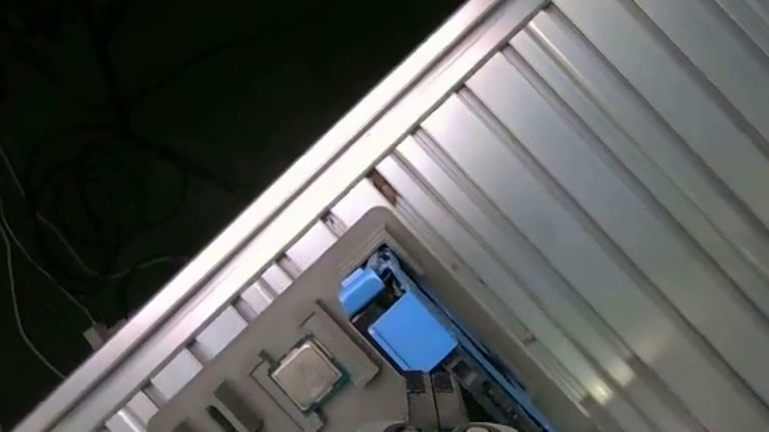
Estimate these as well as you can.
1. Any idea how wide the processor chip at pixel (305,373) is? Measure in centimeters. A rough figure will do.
About 3 cm across.
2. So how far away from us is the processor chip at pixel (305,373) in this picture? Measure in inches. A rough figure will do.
13 in.
